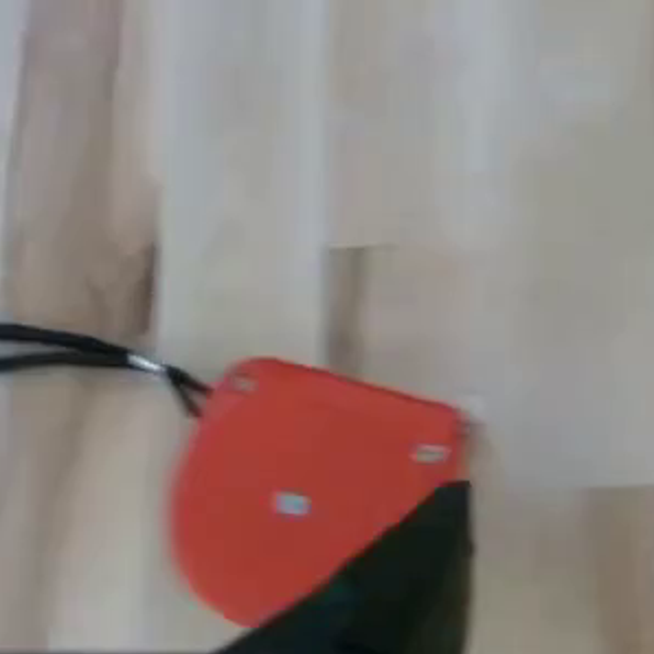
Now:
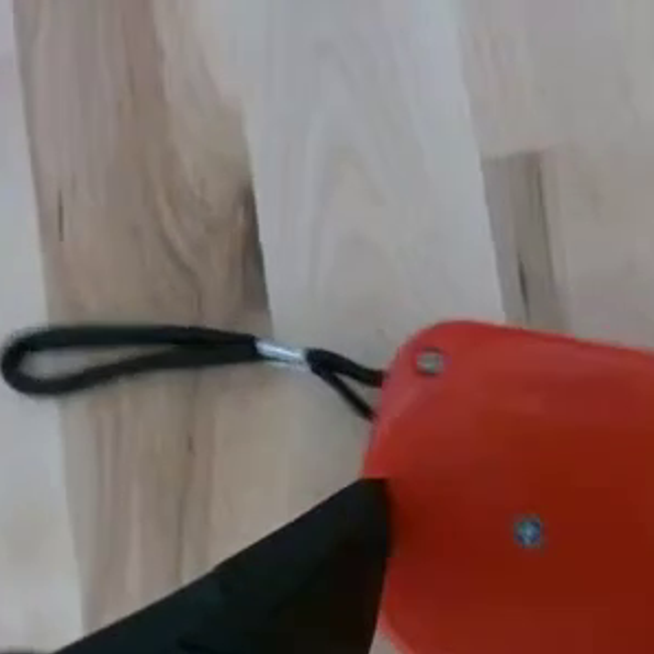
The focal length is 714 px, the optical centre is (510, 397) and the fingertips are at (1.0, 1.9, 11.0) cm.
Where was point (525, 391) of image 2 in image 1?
[306, 410]
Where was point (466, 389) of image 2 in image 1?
[265, 405]
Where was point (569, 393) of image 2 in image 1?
[335, 415]
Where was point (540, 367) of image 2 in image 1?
[318, 395]
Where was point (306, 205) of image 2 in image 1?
[195, 262]
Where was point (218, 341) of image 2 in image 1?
[102, 350]
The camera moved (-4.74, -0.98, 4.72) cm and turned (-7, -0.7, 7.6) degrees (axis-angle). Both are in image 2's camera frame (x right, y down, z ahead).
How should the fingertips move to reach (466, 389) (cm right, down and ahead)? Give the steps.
Same point in image 1: (265, 405)
Lens distortion: small
With the camera's turn undone = (265, 405) rotated by (7, 0.7, -7.6) degrees = (271, 350)
Parallax in x = 271 - 466 = -195 px
Pixels from centre = 271 - 510 = -239 px
Depth = (focal length * move right - pixels from centre * move ahead) / parallax = (714 * (-4.74) - (-239) * 4.72) / (-195) = (-3384.36 - (-1128.08)) / (-195) = -2256.28 / (-195) = 11.6 cm
Right of the camera = (x - centre x) * depth / focal length = (466 - 510) * 11.6 / 714 = -0.7 cm
Down from the camera = (y - centre y) * depth / focal length = (389 - 397) * 11.6 / 714 = -0.1 cm
Offset = (right, down, depth) - fingertips = (-0.7, -0.1, 11.6) - (1.0, 1.9, 11.0) = (-1.7, -2.0, 0.6) cm
Between the fingers? maybe
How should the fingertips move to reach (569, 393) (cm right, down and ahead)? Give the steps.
Same point in image 1: (335, 415)
Lens distortion: small
With the camera's turn undone = (335, 415) rotated by (7, 0.7, -7.6) degrees = (342, 350)
Parallax in x = 342 - 569 = -227 px
Pixels from centre = 342 - 510 = -168 px
Depth = (focal length * move right - pixels from centre * move ahead) / parallax = (714 * (-4.74) - (-168) * 4.72) / (-227) = (-3384.36 - (-792.96)) / (-227) = -2591.4 / (-227) = 11.4 cm
Right of the camera = (x - centre x) * depth / focal length = (569 - 510) * 11.4 / 714 = 0.9 cm
Down from the camera = (y - centre y) * depth / focal length = (393 - 397) * 11.4 / 714 = -0.1 cm
Offset = (right, down, depth) - fingertips = (0.9, -0.1, 11.4) - (1.0, 1.9, 11.0) = (-0.1, -2.0, 0.4) cm
Between the fingers? maybe
